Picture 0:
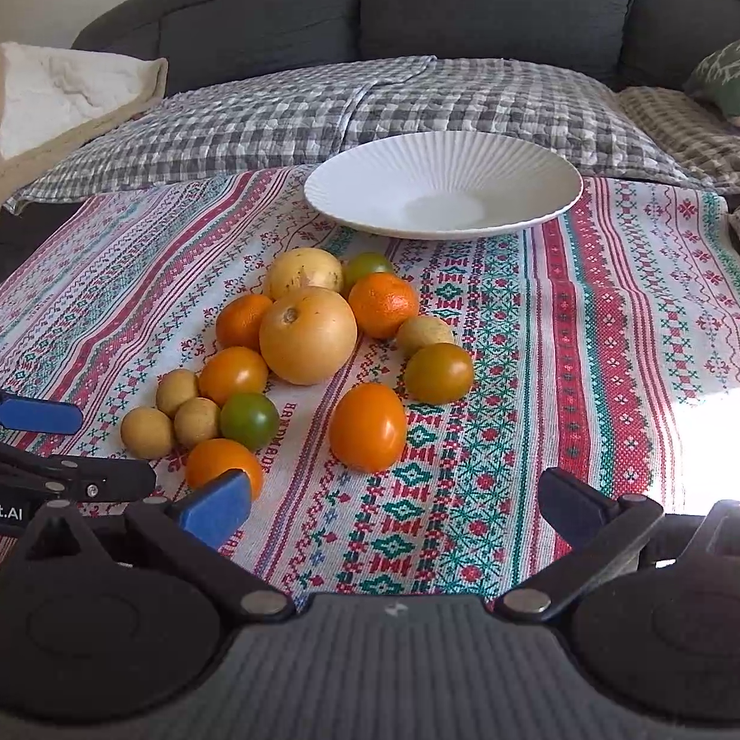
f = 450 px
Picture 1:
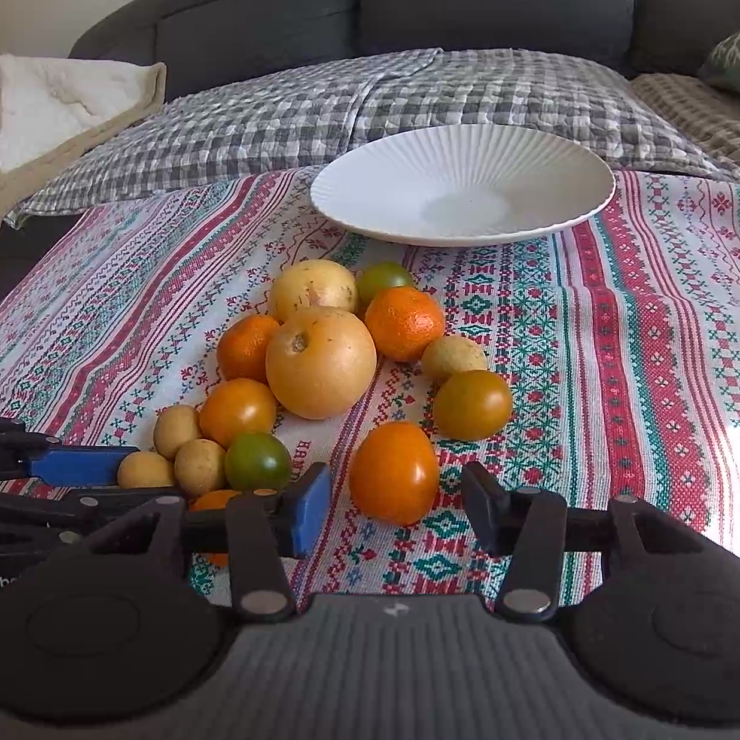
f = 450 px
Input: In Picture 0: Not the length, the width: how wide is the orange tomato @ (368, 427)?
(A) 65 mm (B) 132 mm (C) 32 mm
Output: (C)
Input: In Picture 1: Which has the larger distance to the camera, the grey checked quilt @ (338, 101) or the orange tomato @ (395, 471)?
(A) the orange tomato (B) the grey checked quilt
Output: (B)
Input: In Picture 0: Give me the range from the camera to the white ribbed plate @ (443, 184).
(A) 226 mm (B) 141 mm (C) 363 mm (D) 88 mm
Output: (C)
